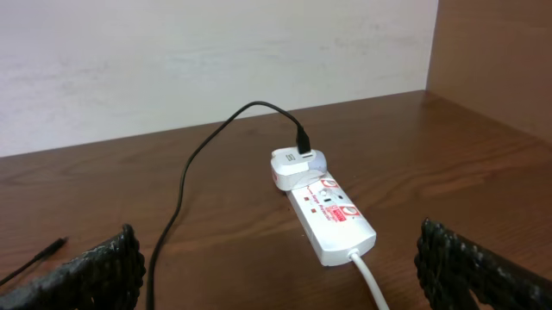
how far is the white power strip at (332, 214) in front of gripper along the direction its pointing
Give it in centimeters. Roughly 18.0 cm ahead of the tips.
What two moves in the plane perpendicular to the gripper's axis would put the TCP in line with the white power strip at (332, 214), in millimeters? Go 64 mm right and 117 mm down.
